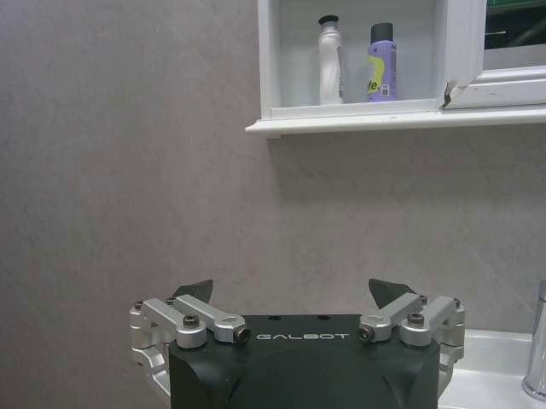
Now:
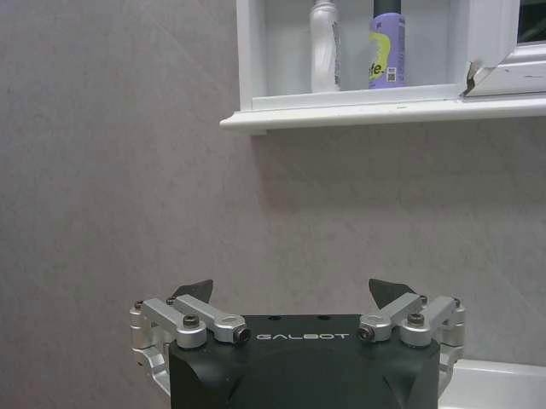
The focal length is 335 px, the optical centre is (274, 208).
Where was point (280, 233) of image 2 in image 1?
[291, 223]
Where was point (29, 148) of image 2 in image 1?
[70, 149]
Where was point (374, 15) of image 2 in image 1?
[371, 42]
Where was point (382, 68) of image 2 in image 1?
[378, 85]
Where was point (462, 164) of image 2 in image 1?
[445, 163]
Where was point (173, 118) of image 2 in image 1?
[199, 123]
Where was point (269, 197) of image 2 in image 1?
[282, 191]
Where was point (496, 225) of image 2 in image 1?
[474, 214]
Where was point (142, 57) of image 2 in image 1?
[172, 71]
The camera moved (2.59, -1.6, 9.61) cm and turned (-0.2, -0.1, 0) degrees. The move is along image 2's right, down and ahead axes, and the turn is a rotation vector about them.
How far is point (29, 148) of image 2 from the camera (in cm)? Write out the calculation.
Same point in image 1: (70, 149)
Lens distortion: small
Corrected for the turn = (70, 149) rotated by (0.2, 0.1, 0) degrees = (71, 148)
Parallax in x = 71 - 29 = 42 px
Pixels from centre = 71 - 274 = -203 px
Depth = (focal length * move right - pixels from centre * move ahead) / parallax = (335 * 2.59 - (-203) * 9.61) / 42 = (867.65 - (-1950.83)) / 42 = 2818.48 / 42 = 67.1 cm
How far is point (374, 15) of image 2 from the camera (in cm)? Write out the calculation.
Same point in image 1: (371, 42)
Lens distortion: small
Corrected for the turn = (371, 42) rotated by (0.2, 0.1, 0) degrees = (372, 40)
Parallax in y = 40 - 15 = 25 px
Pixels from centre = 40 - 208 = -168 px
Depth = (focal length * move down - pixels from centre * move ahead) / parallax = (335 * (-1.6) - (-168) * 9.61) / 25 = (-536 - (-1614.48)) / 25 = 1078.48 / 25 = 43.1 cm
